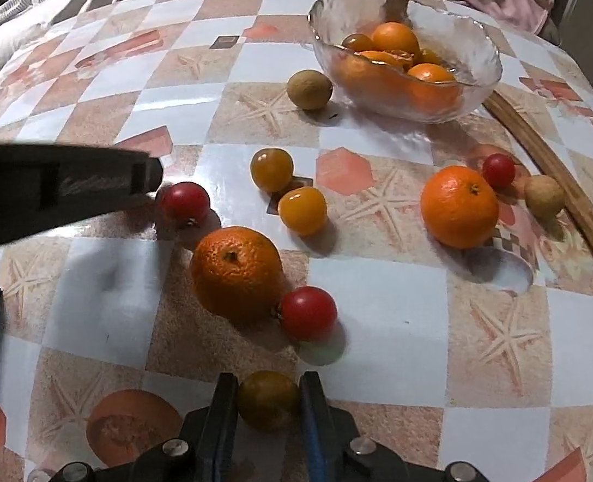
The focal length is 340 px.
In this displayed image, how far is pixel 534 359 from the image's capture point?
0.127 meters

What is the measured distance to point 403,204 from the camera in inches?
6.50

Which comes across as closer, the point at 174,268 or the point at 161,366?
the point at 161,366

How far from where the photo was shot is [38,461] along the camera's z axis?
0.101 metres

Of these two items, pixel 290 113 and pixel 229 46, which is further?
pixel 229 46

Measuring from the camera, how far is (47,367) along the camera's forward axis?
0.411 ft

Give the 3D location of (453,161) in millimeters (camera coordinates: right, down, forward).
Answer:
(93, -50, 180)

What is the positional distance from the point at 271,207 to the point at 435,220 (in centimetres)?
7.8

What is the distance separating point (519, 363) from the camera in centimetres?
12.7

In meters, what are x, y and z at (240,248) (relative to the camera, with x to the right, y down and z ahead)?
(-0.020, 0.003, 0.121)

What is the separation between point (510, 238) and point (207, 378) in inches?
6.67

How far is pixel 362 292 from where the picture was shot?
0.471 ft

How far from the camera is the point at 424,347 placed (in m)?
0.132

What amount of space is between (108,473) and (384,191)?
6.50 inches

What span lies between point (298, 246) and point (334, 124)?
84 millimetres

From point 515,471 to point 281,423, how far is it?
0.116 m

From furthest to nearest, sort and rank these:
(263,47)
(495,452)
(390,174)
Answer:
(263,47) > (390,174) > (495,452)

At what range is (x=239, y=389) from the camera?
0.352ft

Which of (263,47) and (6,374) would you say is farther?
(263,47)

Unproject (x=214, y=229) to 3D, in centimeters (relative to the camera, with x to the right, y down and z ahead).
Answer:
(-3.9, -0.6, 15.9)

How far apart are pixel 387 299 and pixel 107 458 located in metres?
0.145

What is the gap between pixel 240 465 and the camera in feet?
0.359

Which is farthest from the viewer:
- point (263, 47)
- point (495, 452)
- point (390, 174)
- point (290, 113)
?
point (263, 47)
